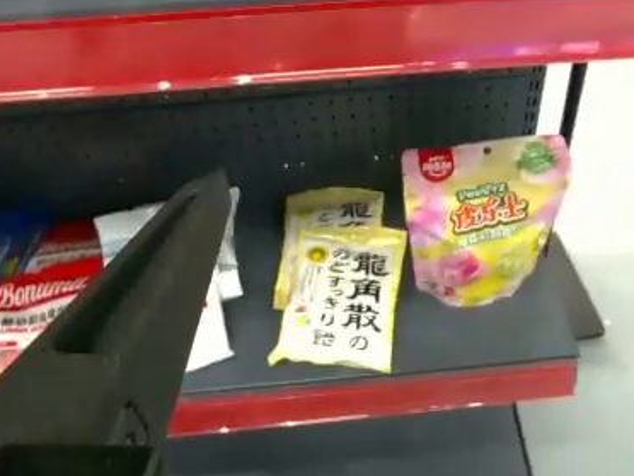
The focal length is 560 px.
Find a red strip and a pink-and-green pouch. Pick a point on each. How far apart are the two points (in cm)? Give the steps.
Red strip: pixel (365, 41), depth ≈ 30.1 cm
Pink-and-green pouch: pixel (486, 219), depth ≈ 58.1 cm
Difference across the image ≈ 14.6 cm
Depth difference = 58.1 - 30.1 = 28.0 cm
Distance = √(difference across the image² + depth difference²) = √(14.6² + 28.0²) = 31.6 cm
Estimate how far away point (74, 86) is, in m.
0.296
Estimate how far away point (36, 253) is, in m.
0.711
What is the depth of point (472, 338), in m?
0.627
